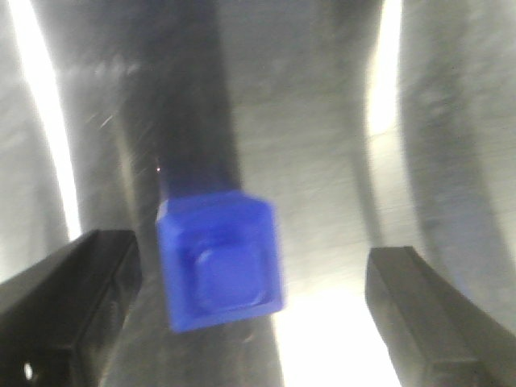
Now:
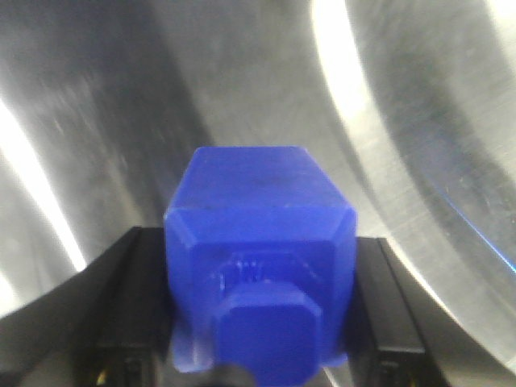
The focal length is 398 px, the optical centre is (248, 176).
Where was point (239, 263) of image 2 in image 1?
moved
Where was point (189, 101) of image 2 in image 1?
[227, 117]
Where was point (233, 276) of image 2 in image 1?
moved
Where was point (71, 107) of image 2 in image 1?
[97, 86]
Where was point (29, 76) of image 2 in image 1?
[61, 38]
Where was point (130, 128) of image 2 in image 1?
[154, 128]
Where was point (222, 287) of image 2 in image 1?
moved
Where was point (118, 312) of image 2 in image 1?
on the gripper
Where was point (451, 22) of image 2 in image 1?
out of view
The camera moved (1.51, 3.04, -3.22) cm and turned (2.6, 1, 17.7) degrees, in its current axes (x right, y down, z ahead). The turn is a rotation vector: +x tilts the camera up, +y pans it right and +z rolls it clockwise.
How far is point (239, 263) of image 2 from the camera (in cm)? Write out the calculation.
Same point in image 1: it moved, so can't triangulate
Depth by eye ~ 8.0 cm
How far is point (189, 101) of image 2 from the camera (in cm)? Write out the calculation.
Same point in image 1: (227, 117)
Lens distortion: small
Without the rotation = (227, 117) rotated by (-2.6, -1, -17.7) degrees = (206, 145)
Disparity in y = 145 - 101 = 44 px
Pixels from centre = 145 - 176 = -31 px
Depth = (focal length * move down - pixels from centre * move ahead) / disparity = (398 * 3.04 - (-31) * (-3.22)) / 44 = (1209.92 - 99.82) / 44 = 1110.1 / 44 = 25.2 cm
